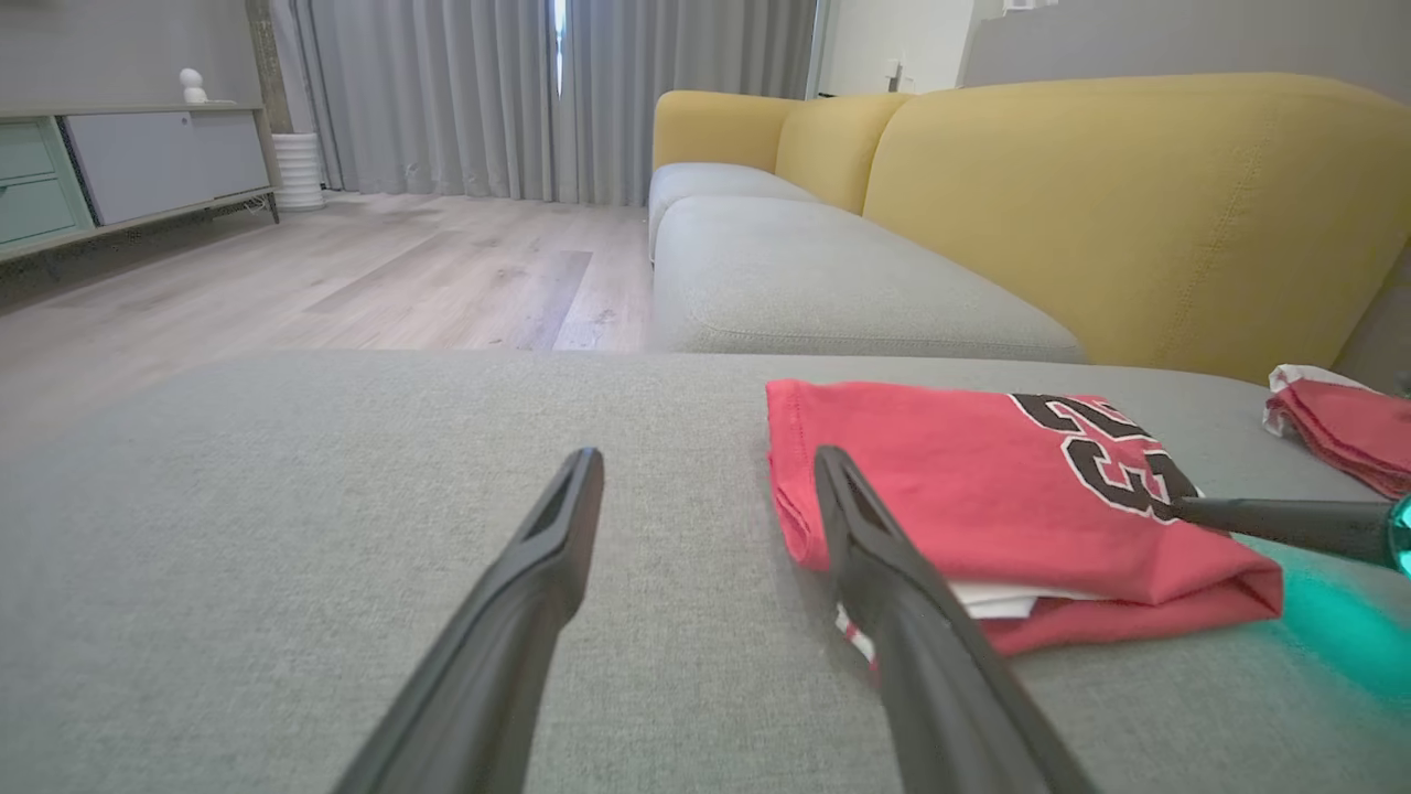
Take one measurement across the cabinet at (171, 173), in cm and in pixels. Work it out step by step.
Actual span ≈ 32.2 cm
Endpoints: (157, 111), (179, 209)
Span in pixels = sqrt((179 - 157)^2 + (209 - 111)^2) = 100 px
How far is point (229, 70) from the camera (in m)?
2.383
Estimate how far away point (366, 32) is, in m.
2.900
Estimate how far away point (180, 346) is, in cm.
122.4
